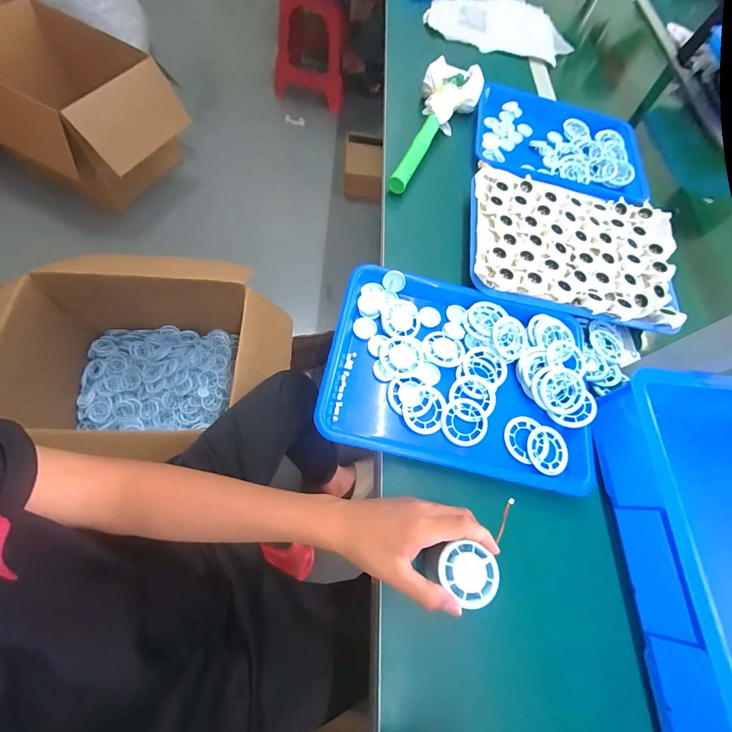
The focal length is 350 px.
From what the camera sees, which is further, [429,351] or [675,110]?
[675,110]

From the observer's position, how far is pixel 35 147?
1219 millimetres

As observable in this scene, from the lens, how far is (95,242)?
138.6 centimetres

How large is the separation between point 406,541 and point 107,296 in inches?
39.72

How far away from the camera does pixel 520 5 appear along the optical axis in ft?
3.112

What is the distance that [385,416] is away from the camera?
1.401 ft

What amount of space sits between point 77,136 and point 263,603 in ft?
5.005

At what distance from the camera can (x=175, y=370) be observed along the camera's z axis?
39.93 inches

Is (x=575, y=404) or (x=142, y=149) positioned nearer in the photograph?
(x=575, y=404)

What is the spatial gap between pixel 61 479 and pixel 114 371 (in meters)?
0.865

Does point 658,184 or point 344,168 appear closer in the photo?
point 658,184

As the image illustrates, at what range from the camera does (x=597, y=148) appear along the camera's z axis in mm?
705

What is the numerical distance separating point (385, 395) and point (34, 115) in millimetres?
1552

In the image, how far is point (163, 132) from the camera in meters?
1.170

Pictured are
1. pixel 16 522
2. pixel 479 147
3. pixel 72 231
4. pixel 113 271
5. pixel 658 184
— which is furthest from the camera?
pixel 72 231

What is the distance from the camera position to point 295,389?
0.683 metres

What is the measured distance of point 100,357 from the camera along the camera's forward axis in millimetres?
1036

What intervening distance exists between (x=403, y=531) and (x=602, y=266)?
0.504 m

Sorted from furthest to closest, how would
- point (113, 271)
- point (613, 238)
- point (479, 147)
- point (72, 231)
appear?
point (72, 231), point (113, 271), point (479, 147), point (613, 238)

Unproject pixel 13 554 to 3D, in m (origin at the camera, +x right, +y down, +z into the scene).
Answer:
(-0.271, 0.146, 0.265)

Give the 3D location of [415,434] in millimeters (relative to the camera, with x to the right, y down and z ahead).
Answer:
(61, 84, 422)

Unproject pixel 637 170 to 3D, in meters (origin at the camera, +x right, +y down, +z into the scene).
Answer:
(0.536, -0.384, 0.692)

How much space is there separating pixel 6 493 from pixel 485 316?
525 millimetres
